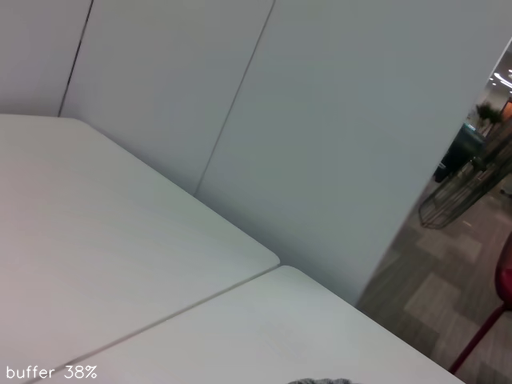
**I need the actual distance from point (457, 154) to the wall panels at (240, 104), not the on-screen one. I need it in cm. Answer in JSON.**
{"value_cm": 92.6}

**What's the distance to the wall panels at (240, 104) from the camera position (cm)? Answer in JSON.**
{"value_cm": 94.4}

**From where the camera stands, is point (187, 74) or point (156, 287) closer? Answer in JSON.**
{"value": "point (156, 287)"}

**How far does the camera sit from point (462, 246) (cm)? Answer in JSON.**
{"value_cm": 380.8}

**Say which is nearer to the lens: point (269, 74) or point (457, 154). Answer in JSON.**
{"value": "point (269, 74)"}

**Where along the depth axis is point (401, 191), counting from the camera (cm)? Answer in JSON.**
{"value_cm": 83.9}

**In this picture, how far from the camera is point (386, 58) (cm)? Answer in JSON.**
{"value_cm": 81.4}

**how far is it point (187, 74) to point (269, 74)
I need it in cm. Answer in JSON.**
{"value_cm": 17.9}

